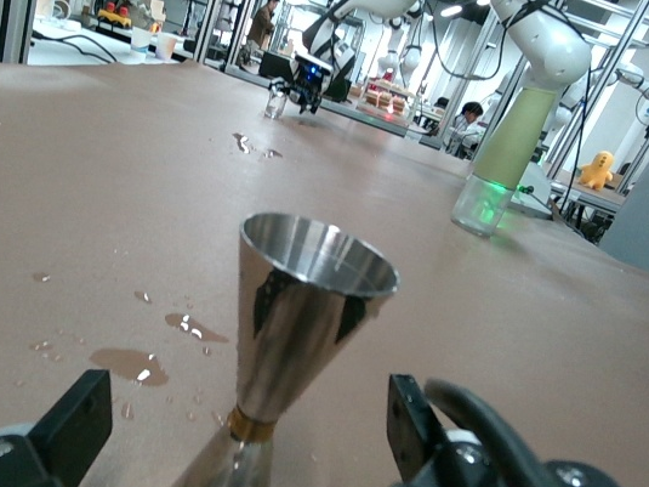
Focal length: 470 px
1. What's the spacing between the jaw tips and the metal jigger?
roughly 2.5 inches
